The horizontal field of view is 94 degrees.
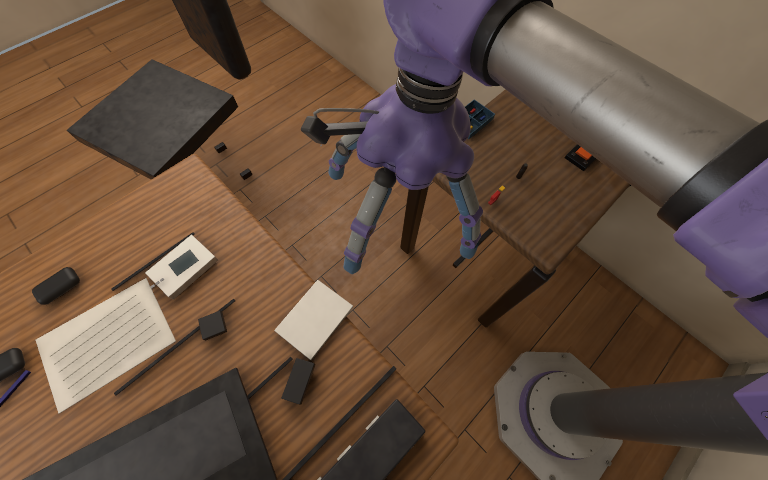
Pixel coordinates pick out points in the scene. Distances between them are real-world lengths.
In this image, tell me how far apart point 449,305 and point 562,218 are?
2.573ft

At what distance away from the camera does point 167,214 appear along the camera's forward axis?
113.7cm

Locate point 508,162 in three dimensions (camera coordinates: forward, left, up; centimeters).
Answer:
(124.4, -42.9, 26.7)

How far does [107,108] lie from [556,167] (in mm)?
1852

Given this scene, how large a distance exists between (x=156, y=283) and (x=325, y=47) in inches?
83.83

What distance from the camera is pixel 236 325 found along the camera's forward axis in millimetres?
992

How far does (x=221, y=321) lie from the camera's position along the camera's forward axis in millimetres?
966

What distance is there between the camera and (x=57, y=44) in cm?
254.0

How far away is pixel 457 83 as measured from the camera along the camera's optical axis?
12.75 inches

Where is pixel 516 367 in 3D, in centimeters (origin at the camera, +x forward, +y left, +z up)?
(162.2, -59.5, -57.2)

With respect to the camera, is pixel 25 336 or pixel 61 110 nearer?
pixel 25 336

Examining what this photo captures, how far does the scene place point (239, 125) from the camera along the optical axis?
2.255 meters

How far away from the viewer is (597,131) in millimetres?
195

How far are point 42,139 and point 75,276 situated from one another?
5.925 feet

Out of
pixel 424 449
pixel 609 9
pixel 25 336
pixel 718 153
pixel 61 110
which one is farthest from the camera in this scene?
pixel 61 110

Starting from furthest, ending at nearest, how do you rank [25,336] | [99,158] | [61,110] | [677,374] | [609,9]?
[61,110]
[99,158]
[677,374]
[609,9]
[25,336]

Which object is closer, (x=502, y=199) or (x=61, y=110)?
(x=502, y=199)

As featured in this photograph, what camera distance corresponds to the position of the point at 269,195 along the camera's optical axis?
203.9 cm

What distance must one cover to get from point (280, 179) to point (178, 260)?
1.125 meters

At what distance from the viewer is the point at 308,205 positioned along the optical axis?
79.36 inches

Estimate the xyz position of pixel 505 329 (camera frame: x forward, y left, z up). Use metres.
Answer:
(1.740, -0.585, -0.431)

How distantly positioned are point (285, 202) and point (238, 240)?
949mm

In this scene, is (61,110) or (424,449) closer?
(424,449)
